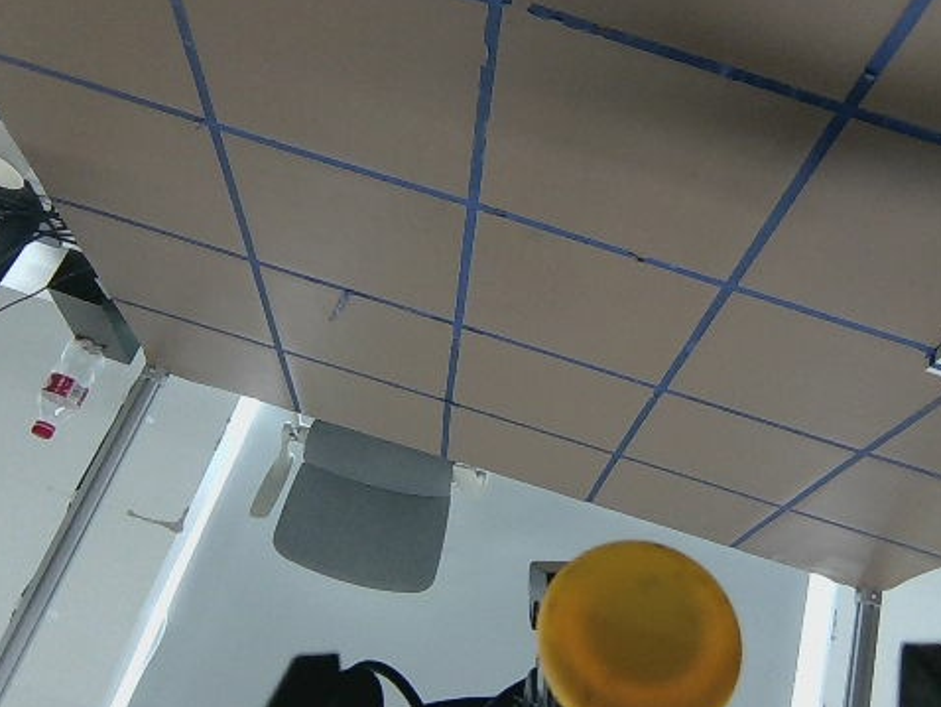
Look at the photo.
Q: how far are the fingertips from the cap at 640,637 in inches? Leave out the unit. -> 0.9
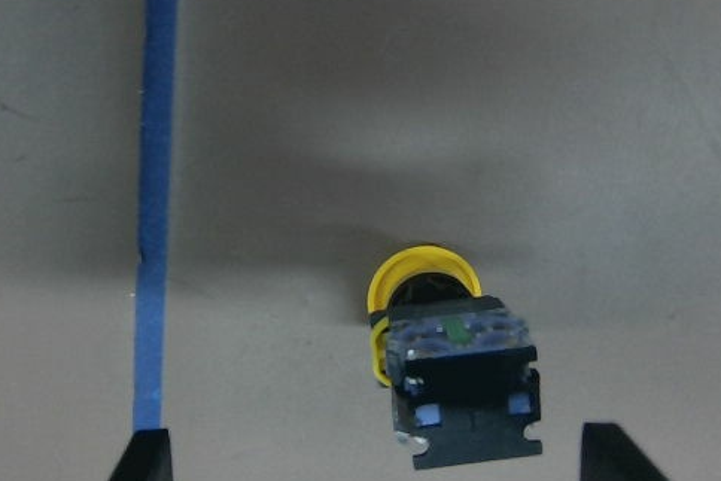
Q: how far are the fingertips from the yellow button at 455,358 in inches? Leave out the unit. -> 1.1
